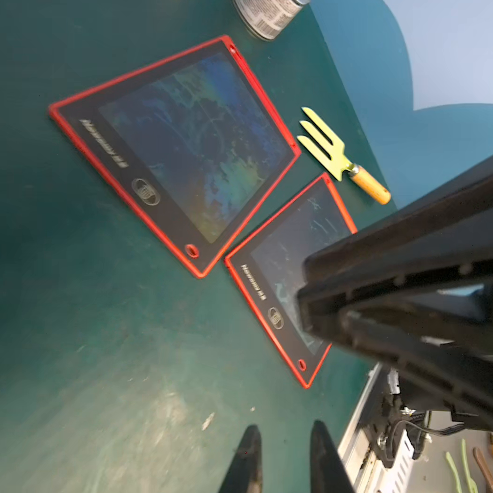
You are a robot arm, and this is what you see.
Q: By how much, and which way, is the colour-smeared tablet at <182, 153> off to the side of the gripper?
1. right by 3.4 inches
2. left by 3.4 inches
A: 2.
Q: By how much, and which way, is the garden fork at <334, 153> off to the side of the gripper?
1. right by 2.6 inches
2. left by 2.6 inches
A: 1.
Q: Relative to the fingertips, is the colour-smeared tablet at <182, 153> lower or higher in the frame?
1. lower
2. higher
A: 2.
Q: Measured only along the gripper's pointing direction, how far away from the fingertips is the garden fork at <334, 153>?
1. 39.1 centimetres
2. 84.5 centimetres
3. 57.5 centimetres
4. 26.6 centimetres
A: 1.
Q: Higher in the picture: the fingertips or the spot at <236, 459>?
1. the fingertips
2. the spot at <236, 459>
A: 1.
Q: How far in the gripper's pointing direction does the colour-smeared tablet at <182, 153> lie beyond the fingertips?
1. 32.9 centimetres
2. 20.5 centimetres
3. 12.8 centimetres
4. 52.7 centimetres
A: 2.
